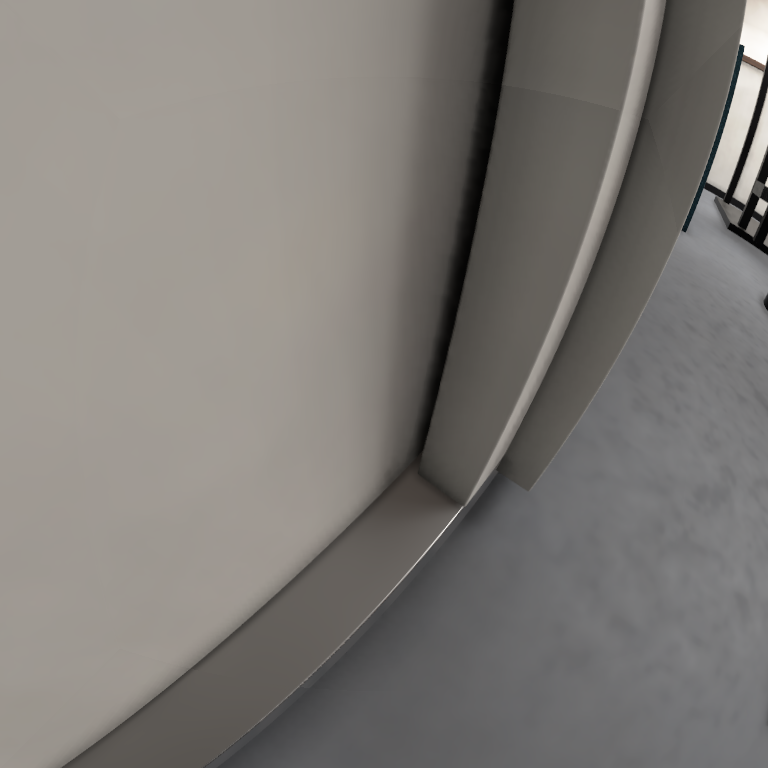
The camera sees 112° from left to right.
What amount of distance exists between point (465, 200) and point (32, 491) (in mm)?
200

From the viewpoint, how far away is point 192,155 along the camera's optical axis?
0.220ft

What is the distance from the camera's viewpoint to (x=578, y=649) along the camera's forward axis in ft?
0.924

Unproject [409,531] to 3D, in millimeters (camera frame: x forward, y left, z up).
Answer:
(288, -20, -114)

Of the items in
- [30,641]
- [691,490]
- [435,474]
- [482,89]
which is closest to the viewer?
[30,641]

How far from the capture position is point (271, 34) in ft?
0.198

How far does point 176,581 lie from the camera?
141mm

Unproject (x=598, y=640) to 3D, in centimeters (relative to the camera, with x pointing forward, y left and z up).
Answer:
(28.6, -21.1, -25.2)

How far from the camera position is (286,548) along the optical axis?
217 millimetres

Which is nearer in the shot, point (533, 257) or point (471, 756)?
point (533, 257)

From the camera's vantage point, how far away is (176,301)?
0.085 m

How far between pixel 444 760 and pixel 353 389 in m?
0.318

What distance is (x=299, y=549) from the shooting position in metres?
0.234

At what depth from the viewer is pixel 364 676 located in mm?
268

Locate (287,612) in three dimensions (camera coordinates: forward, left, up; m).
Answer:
(0.237, 0.068, -0.160)

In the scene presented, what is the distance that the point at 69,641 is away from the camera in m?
0.096

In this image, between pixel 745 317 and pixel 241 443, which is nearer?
pixel 241 443

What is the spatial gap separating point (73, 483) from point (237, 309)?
0.224 ft

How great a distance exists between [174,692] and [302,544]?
151mm

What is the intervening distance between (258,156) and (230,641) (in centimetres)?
28.1

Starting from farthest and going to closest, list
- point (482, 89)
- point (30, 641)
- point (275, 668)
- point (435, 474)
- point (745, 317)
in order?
point (745, 317)
point (435, 474)
point (275, 668)
point (482, 89)
point (30, 641)

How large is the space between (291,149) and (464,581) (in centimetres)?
36.5

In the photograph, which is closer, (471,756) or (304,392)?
(304,392)
